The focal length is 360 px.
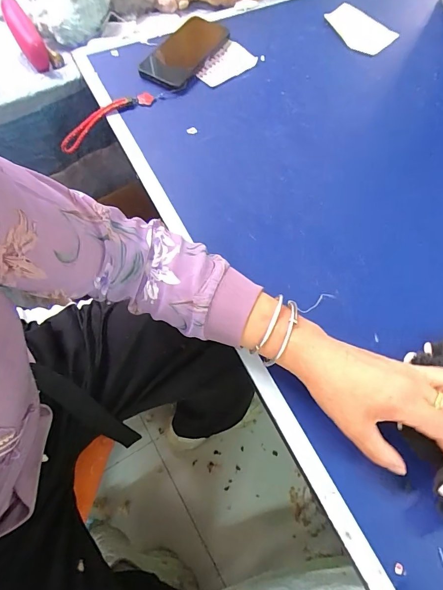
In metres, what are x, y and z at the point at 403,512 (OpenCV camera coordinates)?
(0.168, 0.202, 0.329)

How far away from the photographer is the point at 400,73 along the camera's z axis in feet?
1.92

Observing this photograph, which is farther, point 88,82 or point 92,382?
point 88,82

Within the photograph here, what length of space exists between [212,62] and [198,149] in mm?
182

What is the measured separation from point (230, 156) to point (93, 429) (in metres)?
0.42

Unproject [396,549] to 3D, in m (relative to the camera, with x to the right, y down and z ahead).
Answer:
(0.156, 0.227, 0.317)

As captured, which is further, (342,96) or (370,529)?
(342,96)

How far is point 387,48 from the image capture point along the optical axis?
2.031 ft

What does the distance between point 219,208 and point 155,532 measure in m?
0.71

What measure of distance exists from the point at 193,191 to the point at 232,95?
19.1 centimetres

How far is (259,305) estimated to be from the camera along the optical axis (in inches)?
13.71

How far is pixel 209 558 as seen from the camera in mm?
748

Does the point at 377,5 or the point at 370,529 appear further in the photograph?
the point at 377,5

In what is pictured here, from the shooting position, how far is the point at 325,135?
0.53 meters

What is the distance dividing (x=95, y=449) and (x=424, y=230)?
0.59m

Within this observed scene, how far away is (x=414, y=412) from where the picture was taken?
0.954 feet

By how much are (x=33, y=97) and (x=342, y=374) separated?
2.013 ft

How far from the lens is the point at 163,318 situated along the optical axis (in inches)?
14.97

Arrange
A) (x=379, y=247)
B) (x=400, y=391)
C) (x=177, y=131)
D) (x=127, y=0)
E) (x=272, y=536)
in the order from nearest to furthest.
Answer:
(x=400, y=391) < (x=379, y=247) < (x=177, y=131) < (x=127, y=0) < (x=272, y=536)

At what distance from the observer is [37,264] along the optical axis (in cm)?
28.8

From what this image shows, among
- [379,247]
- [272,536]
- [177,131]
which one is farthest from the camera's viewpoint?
[272,536]

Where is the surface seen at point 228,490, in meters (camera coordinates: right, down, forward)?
(0.016, 0.444, 0.810)

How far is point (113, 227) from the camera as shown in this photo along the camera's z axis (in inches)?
13.90
